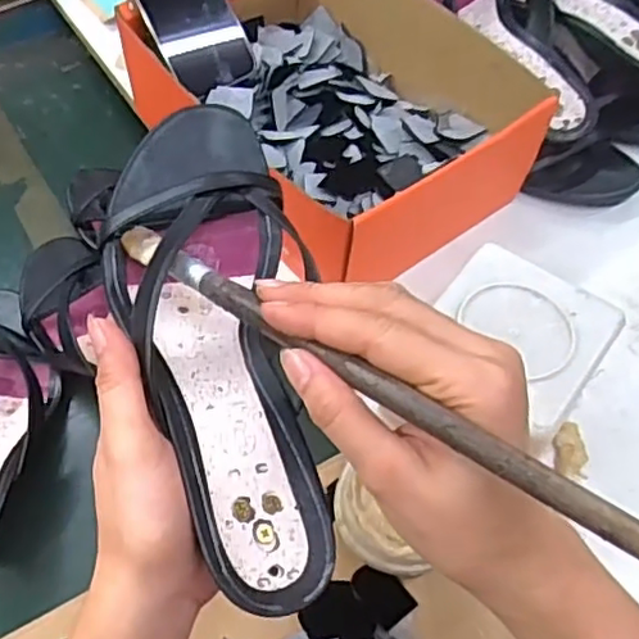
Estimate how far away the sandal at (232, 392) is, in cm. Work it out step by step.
Edge pixels: (181, 110), (260, 617)
Actual size ≈ 23.6 cm
Apparent size = √((260 − 181)² + (617 − 110)²) = 513 px
Focal length ≈ 750 px
Depth = focal length × actual size / apparent size = 750 × 23.6 / 513 = 34.5 cm
